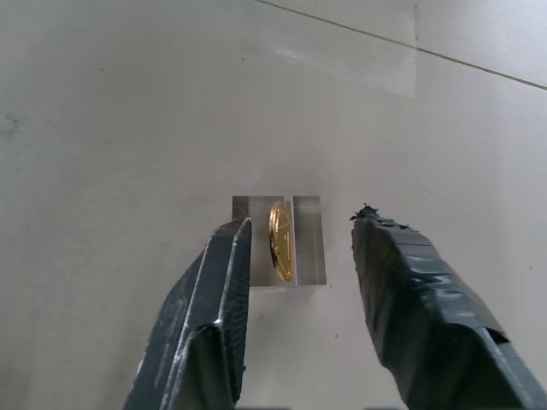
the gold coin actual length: 3 cm.
